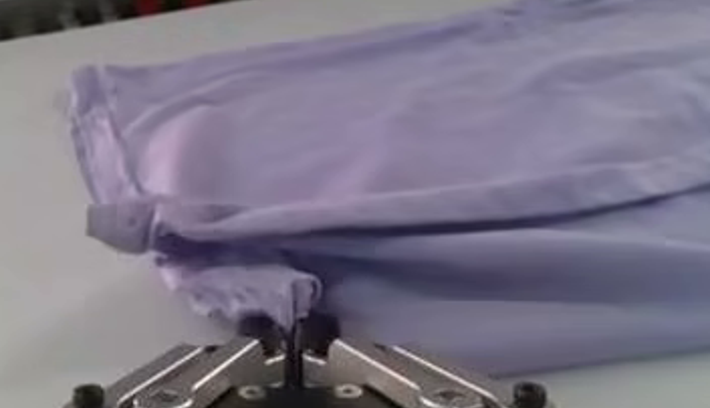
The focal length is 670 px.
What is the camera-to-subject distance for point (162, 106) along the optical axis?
1.181 feet

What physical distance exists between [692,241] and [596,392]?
90mm

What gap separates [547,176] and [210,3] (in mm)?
959

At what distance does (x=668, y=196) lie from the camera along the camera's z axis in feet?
1.00

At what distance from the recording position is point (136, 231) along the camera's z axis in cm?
25.8

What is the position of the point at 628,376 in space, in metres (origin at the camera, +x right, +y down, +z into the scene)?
(0.086, 0.055, 0.232)

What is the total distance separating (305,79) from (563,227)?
0.18 m

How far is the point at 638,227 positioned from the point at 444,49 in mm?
184

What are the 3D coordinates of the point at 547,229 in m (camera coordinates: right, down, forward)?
(0.076, 0.010, 0.287)

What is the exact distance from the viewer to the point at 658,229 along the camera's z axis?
0.29m

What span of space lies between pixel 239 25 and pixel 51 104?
0.15 metres

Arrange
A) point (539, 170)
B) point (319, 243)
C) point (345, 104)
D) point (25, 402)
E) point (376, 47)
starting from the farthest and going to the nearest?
point (376, 47)
point (345, 104)
point (539, 170)
point (319, 243)
point (25, 402)

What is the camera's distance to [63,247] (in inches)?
10.72

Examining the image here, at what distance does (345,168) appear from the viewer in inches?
12.55

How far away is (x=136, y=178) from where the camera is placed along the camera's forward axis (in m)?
0.31

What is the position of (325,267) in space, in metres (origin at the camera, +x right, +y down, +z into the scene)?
(-0.013, 0.026, 0.274)

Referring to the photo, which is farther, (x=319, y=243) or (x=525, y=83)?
(x=525, y=83)

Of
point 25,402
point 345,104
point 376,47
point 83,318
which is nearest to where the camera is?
point 25,402

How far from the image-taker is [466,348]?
257 millimetres

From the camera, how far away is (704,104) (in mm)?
365

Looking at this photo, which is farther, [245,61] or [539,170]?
[245,61]

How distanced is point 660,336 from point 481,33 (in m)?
0.25
